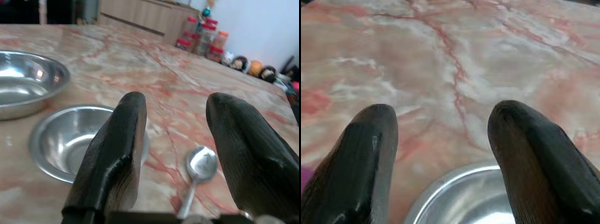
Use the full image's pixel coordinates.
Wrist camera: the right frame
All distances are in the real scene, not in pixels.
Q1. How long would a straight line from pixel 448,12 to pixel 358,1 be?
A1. 17.5 centimeters

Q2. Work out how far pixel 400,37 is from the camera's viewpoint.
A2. 46.3 centimeters

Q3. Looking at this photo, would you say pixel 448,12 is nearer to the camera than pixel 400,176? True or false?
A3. false

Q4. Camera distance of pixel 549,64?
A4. 47.4 centimeters

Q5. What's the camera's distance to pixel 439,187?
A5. 20.4 centimeters

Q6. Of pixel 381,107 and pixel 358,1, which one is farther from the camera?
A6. pixel 358,1

